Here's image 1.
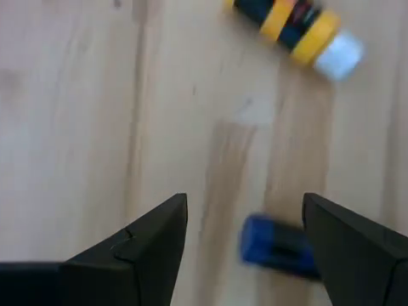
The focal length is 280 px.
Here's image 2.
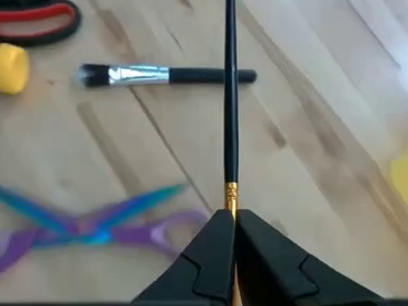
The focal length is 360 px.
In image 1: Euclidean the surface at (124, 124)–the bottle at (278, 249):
13.5 cm
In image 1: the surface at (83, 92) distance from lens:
20.2 cm
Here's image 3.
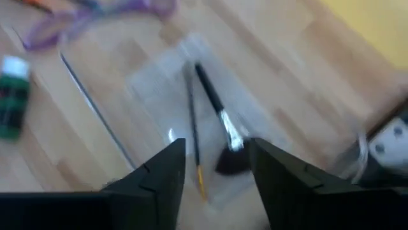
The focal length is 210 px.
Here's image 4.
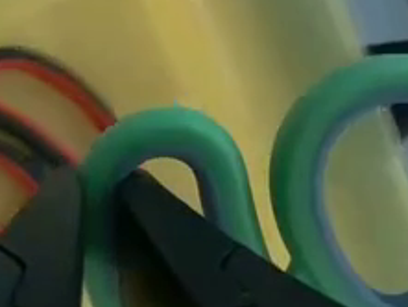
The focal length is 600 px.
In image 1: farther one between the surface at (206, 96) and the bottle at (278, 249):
The surface at (206, 96)
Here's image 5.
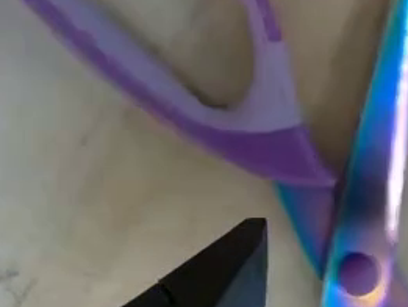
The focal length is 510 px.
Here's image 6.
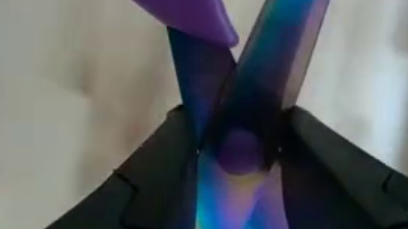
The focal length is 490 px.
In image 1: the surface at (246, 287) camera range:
19.8 cm
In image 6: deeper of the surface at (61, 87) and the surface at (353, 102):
The surface at (353, 102)
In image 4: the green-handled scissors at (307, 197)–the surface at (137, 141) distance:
3.2 cm
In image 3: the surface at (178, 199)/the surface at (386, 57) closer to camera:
The surface at (178, 199)
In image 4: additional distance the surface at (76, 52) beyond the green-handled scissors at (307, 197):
11.7 cm
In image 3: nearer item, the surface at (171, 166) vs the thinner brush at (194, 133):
The surface at (171, 166)
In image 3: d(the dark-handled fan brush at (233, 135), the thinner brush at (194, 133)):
4.8 cm
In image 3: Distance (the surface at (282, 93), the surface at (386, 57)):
14.5 cm
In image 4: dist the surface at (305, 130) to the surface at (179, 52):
15.0 cm
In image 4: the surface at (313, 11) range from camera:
26.1 cm
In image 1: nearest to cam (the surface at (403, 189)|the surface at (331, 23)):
The surface at (331, 23)
